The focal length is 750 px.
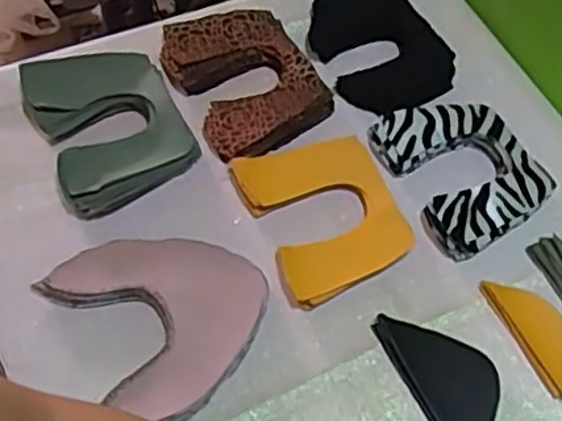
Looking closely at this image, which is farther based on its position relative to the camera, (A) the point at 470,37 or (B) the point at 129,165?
(A) the point at 470,37

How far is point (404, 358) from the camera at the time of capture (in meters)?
0.636

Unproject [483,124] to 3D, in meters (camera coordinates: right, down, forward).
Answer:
(0.201, -0.086, 0.752)

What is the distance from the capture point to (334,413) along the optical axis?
2.014 ft

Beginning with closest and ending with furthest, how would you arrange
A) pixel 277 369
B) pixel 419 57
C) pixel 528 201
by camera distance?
pixel 277 369, pixel 528 201, pixel 419 57

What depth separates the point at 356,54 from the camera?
2.730ft

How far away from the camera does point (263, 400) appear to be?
0.617 meters

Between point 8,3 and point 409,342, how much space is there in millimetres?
1426

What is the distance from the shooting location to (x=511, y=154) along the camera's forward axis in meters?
0.733

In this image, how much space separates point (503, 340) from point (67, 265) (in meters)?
0.379

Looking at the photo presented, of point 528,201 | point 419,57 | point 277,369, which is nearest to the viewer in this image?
point 277,369

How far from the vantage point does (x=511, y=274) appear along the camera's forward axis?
0.702 m

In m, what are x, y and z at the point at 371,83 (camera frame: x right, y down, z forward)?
(0.097, -0.136, 0.806)

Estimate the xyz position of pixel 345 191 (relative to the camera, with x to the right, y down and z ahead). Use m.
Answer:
(0.061, -0.018, 0.714)

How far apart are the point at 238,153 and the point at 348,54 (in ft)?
0.644

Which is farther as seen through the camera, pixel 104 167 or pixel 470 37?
pixel 470 37

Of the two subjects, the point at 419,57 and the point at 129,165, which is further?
the point at 419,57

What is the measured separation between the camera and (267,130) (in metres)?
0.735

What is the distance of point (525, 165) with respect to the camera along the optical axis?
725 mm

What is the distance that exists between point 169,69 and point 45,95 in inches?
4.96

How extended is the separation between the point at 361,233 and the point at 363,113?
15.9 cm

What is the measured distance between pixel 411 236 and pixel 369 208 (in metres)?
0.047

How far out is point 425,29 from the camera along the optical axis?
817mm
